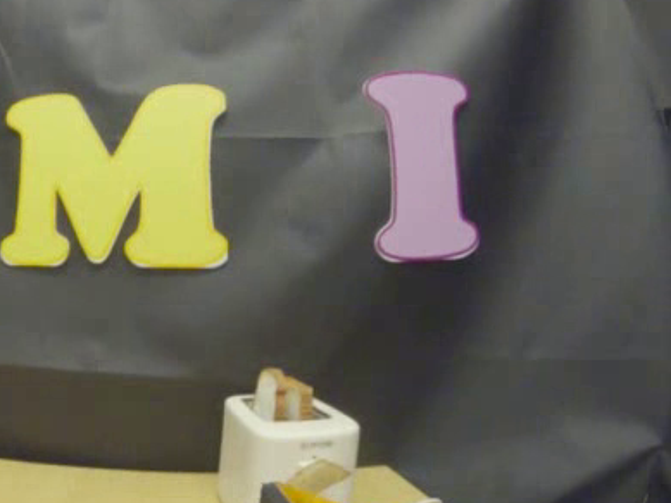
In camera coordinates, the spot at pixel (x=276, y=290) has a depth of 77 centimeters.
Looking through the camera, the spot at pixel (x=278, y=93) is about 81 centimeters away.
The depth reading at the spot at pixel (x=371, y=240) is 78 centimeters.
